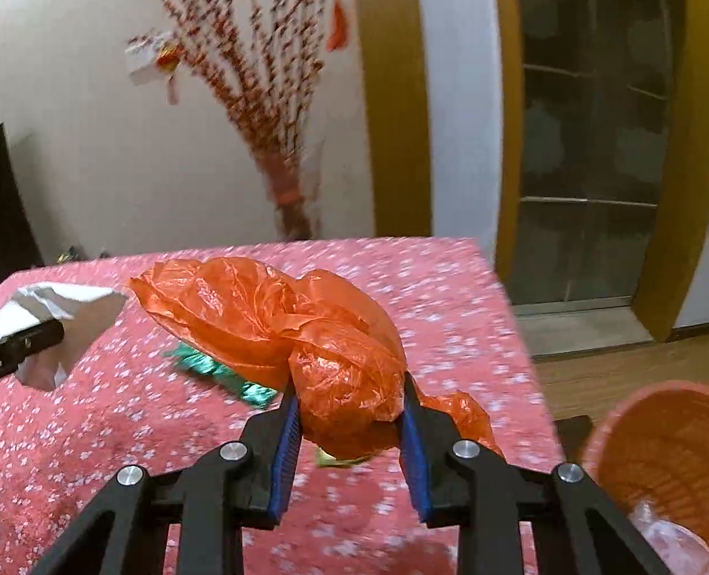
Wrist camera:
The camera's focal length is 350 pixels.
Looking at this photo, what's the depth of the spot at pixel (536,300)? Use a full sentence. The estimated depth of the spot at pixel (536,300) from the camera is 152.9 centimetres.
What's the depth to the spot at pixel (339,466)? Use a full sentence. From the lens, the spot at pixel (339,466) is about 21.7 centimetres away.
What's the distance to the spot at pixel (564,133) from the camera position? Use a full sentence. From the viewpoint of this photo, the spot at pixel (564,133) is 114.2 centimetres away.
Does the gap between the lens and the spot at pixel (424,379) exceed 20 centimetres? yes
